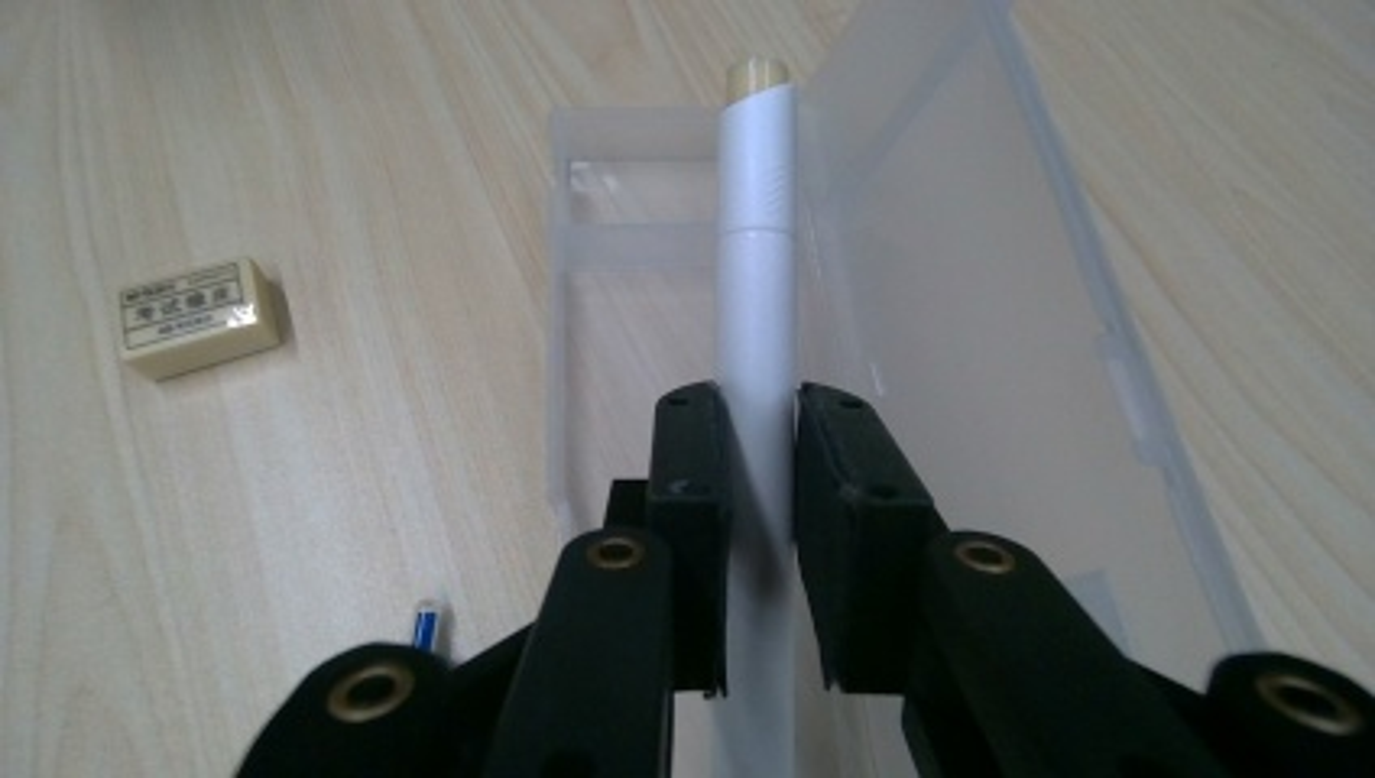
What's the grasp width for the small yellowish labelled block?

0.024 m

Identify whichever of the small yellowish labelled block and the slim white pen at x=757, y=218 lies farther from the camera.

the small yellowish labelled block

